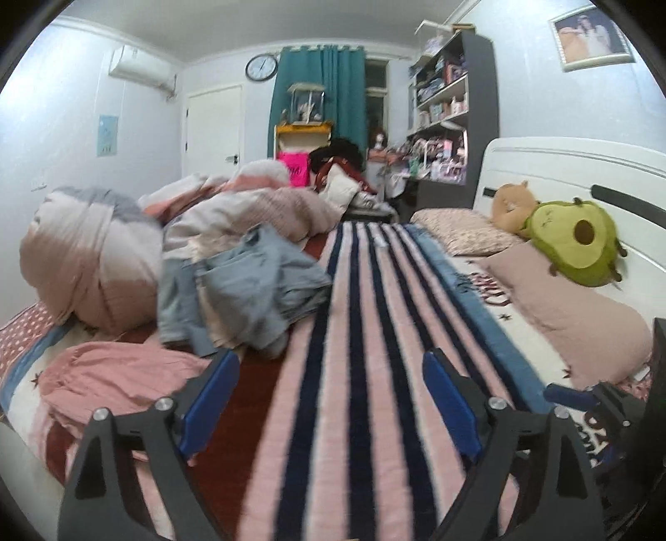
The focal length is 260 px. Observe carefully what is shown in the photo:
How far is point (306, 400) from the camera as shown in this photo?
0.332 m

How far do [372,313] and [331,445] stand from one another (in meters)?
0.340

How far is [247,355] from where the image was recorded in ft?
1.339

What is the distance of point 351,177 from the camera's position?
1.999 m

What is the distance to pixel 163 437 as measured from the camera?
55 millimetres

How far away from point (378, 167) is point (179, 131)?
2.714 meters

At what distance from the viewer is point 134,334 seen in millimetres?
401

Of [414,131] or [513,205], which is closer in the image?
[513,205]

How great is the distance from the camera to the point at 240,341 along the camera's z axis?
42.1cm

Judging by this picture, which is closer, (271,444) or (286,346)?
(271,444)

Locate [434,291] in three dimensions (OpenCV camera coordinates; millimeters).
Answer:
(289, 31, 671)

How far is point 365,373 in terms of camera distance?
388 millimetres

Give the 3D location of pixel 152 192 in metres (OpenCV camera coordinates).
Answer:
(-2.095, -1.037, 2.324)

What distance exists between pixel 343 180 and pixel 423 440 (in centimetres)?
194.8

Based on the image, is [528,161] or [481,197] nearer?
[528,161]

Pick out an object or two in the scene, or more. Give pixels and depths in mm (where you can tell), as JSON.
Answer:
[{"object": "folded pink checked pants", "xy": [117, 375]}, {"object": "rolled beige duvet", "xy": [88, 258]}, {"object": "avocado plush", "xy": [579, 241]}, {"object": "striped blanket", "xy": [366, 333], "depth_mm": 492}]

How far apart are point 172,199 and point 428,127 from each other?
7.393 feet

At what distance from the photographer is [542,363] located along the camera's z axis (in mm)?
364
